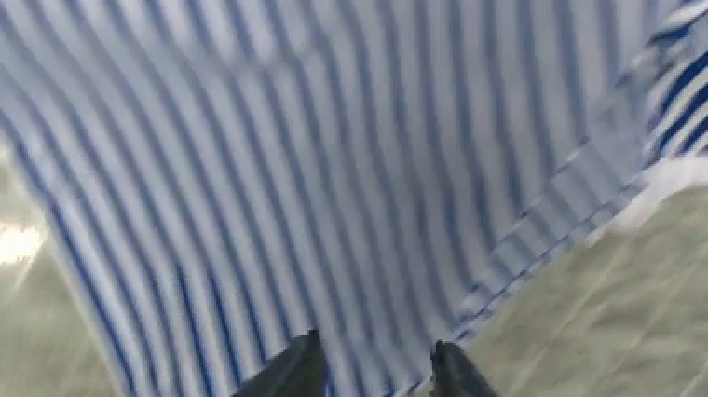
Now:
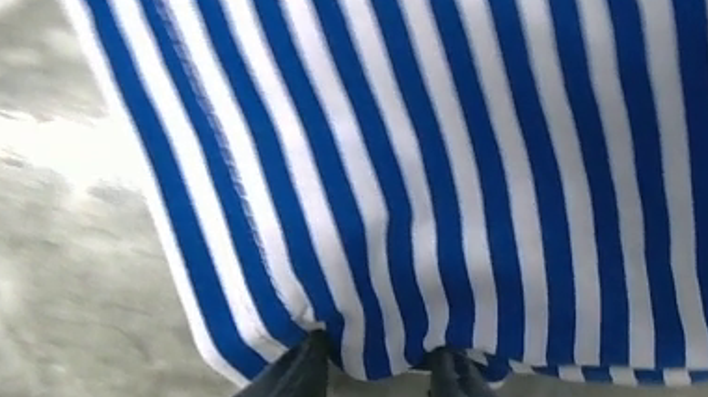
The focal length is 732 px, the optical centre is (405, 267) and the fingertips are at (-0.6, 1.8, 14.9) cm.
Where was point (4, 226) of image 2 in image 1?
out of view
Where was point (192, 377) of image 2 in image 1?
[90, 393]
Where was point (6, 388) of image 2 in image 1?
out of view
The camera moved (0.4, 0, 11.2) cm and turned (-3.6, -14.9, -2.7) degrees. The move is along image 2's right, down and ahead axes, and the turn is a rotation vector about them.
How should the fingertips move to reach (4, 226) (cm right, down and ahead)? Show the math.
Match in image 1: out of view, so can't triangulate
Depth by eye ≈ 14.2 cm
Right of the camera = (x − centre x) × depth ÷ focal length = (4 − 405) × 14.2 ÷ 732 = -7.8 cm
Down from the camera = (y − centre y) × depth ÷ focal length = (226 − 267) × 14.2 ÷ 732 = -0.8 cm
From the fingertips = (right, down, depth) − fingertips = (-7.8, -0.8, 14.2) − (-0.6, 1.8, 14.9) = (-7.2, -2.6, -0.7) cm
Between the fingers? no
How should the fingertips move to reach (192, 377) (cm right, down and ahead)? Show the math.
Match in image 1: (90, 393)
Lens distortion: small
With the camera's turn undone = (90, 393) rotated by (3.6, 14.9, 2.7) degrees = (295, 329)
Shift in x = 295 − 192 = 103 px
Pixels from centre = 295 − 405 = -110 px
Depth = (focal length × move right − pixels from centre × move ahead) ÷ shift = (732 × 0.4 − (-110) × 11.2) ÷ 103 = (292.8 − (-1232)) ÷ 103 = 1524.8 ÷ 103 = 14.8 cm
Right of the camera = (x − centre x) × depth ÷ focal length = (192 − 405) × 14.8 ÷ 732 = -4.3 cm
Down from the camera = (y − centre y) × depth ÷ focal length = (377 − 267) × 14.8 ÷ 732 = 2.2 cm
From the fingertips = (right, down, depth) − fingertips = (-4.3, 2.2, 14.8) − (-0.6, 1.8, 14.9) = (-3.7, 0.4, -0.1) cm
Between the fingers? maybe
